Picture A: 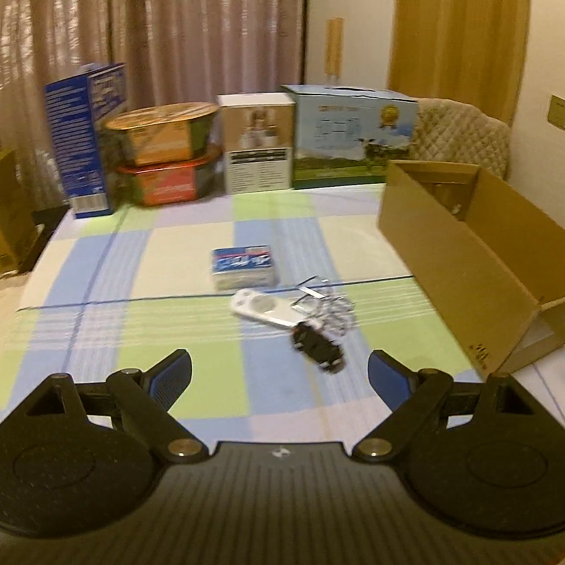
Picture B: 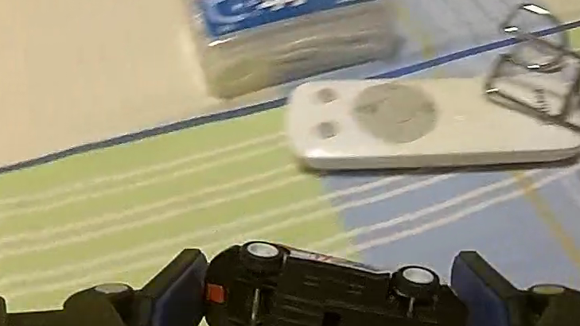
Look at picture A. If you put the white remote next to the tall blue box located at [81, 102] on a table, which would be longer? The tall blue box
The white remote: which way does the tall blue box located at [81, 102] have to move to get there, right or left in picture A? Right
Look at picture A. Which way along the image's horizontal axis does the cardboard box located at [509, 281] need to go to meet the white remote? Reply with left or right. Left
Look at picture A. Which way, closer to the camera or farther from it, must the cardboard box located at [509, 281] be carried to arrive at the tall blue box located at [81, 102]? Farther
